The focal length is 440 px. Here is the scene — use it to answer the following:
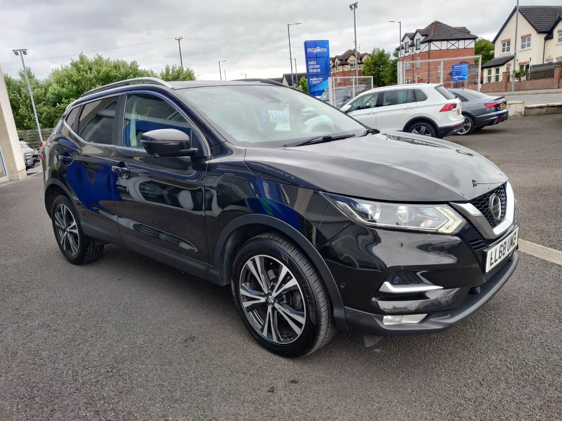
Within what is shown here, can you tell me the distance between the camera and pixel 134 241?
363 cm

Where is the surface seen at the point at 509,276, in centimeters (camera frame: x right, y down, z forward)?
(135, 39, 260)

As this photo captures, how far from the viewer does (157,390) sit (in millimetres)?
2465

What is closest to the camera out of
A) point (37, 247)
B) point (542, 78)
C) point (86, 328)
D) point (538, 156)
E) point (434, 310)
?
point (434, 310)

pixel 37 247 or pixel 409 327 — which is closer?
pixel 409 327

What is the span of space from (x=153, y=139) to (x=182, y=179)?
0.35 m

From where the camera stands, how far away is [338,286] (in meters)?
2.29

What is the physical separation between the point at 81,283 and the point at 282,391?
2.57 m

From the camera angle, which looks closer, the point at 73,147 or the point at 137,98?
the point at 137,98

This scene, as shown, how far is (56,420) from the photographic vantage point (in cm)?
227

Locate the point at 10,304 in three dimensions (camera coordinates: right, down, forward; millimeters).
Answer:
(-2330, 813, 3781)

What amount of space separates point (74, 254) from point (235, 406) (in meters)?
3.02

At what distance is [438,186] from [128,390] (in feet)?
6.69

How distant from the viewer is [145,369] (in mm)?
2672

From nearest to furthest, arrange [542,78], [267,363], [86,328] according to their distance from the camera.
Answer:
[267,363] → [86,328] → [542,78]

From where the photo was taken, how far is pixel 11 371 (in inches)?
108

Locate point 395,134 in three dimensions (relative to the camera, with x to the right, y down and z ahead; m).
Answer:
(0.94, -0.62, 3.58)

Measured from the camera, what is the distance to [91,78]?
147 ft

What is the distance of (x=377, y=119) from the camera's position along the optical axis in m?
12.3

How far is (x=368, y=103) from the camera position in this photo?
1259 centimetres

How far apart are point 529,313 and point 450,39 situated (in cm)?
6217

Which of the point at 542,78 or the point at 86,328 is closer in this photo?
the point at 86,328

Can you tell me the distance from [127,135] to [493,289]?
2913 millimetres
